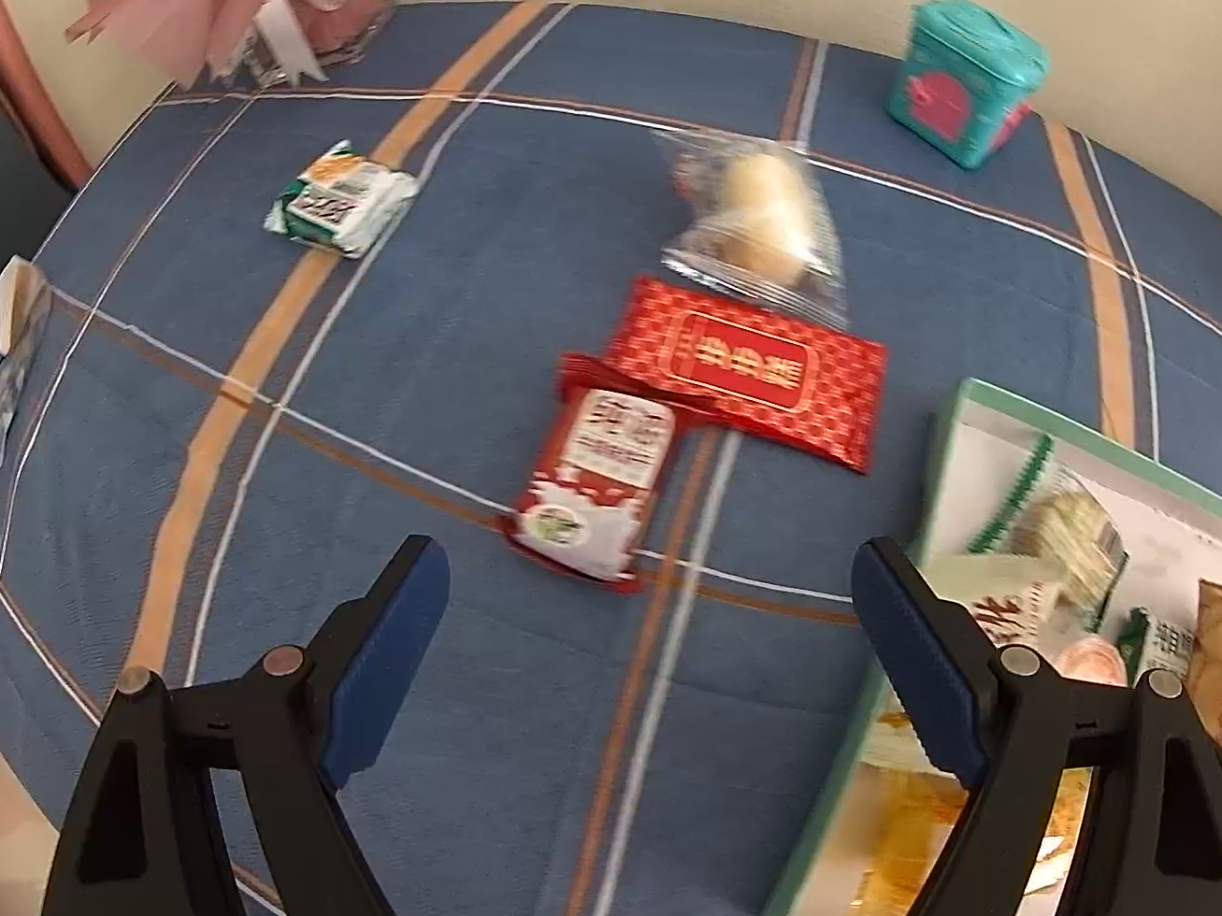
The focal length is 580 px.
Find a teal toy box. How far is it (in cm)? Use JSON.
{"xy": [968, 73], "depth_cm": 25.2}
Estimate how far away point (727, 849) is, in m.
0.156
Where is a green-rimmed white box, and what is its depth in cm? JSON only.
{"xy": [988, 419], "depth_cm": 21.6}
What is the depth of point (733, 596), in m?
0.200
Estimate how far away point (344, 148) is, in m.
0.281
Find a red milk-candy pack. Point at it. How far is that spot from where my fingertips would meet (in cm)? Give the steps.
Where the fingertips would meet: at (645, 539), depth ≈ 13.1 cm
Red milk-candy pack: at (791, 381), depth ≈ 22.8 cm
Ahead = object depth − fingertip depth = 22.8 − 13.1 = 9.7 cm
Right of the fingertips ≈ 5.9 cm
Down from the fingertips ≈ -3.8 cm
Total distance = √(ahead² + right² + down²) = √(9.7² + 5.9² + (-3.8)²) = 12.0 cm
